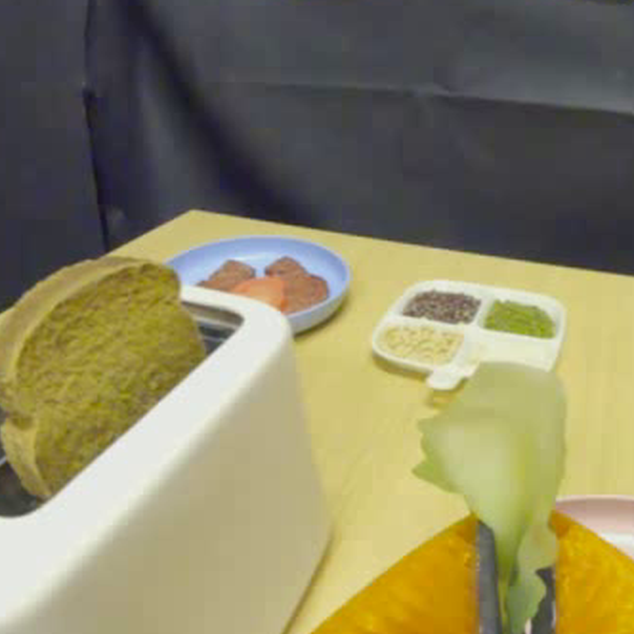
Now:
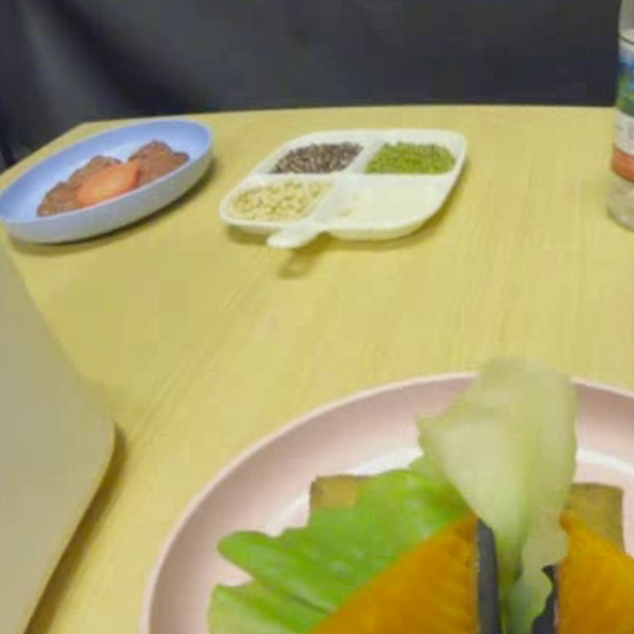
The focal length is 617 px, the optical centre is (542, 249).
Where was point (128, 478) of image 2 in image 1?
[329, 564]
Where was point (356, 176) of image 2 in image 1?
[480, 330]
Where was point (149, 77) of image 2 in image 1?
[261, 177]
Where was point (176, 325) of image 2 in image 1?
[348, 436]
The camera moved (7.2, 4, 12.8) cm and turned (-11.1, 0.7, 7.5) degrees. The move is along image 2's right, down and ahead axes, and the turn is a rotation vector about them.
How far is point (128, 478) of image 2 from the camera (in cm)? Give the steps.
In image 1: (329, 564)
Lens distortion: too large to triangulate
Estimated depth ≈ 19.2 cm
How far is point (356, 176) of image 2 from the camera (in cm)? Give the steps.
In image 1: (480, 330)
Lens distortion: too large to triangulate
Estimated depth ≈ 40.9 cm
